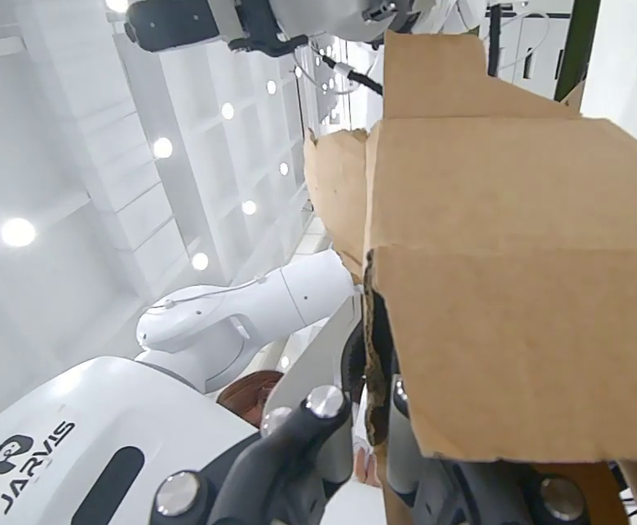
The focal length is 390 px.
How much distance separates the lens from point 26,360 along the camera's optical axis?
4.001 m

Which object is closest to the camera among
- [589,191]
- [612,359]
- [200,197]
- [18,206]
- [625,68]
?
[612,359]

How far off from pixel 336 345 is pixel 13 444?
13.30 inches

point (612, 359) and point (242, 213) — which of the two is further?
point (242, 213)

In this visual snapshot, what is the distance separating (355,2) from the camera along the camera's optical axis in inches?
7.46

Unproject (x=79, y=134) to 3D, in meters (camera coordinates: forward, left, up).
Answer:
(4.170, 2.305, 1.227)

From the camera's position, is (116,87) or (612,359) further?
(116,87)

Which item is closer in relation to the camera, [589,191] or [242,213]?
[589,191]

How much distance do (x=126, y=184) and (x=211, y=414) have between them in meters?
4.765

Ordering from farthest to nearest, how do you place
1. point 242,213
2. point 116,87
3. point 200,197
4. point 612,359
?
point 242,213 → point 200,197 → point 116,87 → point 612,359

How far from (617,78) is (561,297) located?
1.582ft

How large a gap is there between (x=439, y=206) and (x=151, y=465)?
0.343 metres

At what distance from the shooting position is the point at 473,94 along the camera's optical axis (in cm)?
12.1

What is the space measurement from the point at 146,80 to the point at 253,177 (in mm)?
2018

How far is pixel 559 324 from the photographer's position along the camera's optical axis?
0.198ft

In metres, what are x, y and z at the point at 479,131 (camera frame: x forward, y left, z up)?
(0.104, -0.043, 0.036)

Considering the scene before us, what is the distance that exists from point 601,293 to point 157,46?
210 millimetres

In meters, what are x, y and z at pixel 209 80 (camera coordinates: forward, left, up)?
(5.445, 1.419, 2.338)

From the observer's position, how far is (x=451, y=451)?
0.057 m

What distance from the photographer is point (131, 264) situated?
15.587ft

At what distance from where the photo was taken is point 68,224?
14.290 feet

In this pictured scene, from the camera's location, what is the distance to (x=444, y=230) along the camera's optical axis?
0.246 feet

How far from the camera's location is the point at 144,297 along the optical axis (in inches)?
190.72
